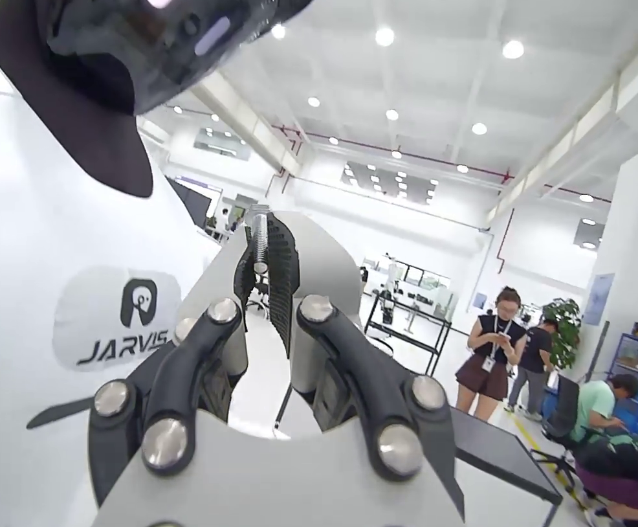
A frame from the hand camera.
**the bolt located at 257,229 vs point 213,182, which is further away
Answer in a sentence.**
Point 213,182 sits farther back.

**point 509,222 vs point 545,522, which is further away
Answer in a sentence.**
Point 509,222 sits farther back.

**point 389,264 vs point 569,173, which is further away
Answer in a sentence.**
Point 389,264 sits farther back.

**point 517,99 vs point 118,247, which is further away
Answer in a sentence.**
Point 517,99 sits farther back.

